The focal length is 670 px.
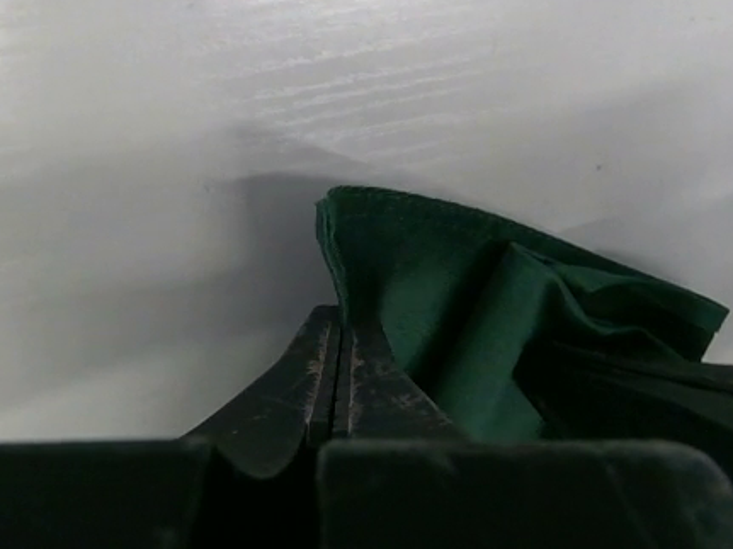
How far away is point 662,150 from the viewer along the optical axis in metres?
0.194

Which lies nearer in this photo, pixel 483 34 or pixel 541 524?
pixel 541 524

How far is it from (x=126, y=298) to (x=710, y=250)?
18.2 cm

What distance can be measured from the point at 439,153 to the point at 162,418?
0.095m

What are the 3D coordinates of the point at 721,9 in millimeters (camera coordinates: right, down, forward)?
(101, -75, 183)

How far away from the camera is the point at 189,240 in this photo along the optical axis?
0.495ft

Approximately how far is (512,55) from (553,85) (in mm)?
16

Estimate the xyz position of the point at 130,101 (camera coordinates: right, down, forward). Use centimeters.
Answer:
(-4.8, -3.6, 13.5)

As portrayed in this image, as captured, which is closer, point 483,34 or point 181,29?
point 181,29

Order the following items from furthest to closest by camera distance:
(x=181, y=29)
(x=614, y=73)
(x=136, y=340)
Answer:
1. (x=614, y=73)
2. (x=136, y=340)
3. (x=181, y=29)

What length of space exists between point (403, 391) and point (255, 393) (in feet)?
0.069

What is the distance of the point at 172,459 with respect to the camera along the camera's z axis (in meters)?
0.035

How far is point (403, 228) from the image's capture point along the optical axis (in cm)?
16.7

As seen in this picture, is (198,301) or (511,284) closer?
(198,301)

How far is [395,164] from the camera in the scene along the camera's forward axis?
16.3 centimetres

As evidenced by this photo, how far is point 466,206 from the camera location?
17.4 cm

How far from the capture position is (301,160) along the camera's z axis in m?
0.154

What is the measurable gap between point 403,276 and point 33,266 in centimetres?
8.6

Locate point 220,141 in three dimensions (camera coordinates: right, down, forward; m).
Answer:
(-0.032, -0.029, 0.145)

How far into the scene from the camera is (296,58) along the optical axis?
14.4 cm

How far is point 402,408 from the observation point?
8.9 cm

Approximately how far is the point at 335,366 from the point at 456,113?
3.29 inches

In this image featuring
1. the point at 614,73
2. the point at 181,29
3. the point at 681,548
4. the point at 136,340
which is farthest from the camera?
the point at 614,73
